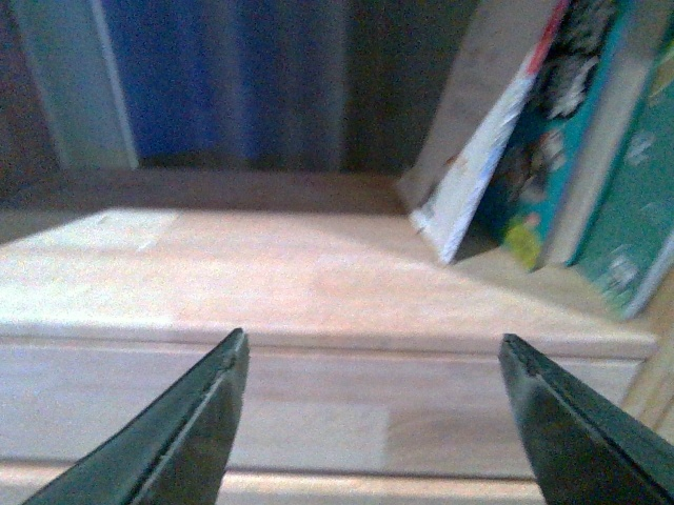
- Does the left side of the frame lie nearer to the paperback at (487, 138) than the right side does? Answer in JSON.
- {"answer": "no"}
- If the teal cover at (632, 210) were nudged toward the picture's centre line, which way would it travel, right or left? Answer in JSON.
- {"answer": "left"}
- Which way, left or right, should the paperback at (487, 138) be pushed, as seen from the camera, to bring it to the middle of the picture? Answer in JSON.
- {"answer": "left"}
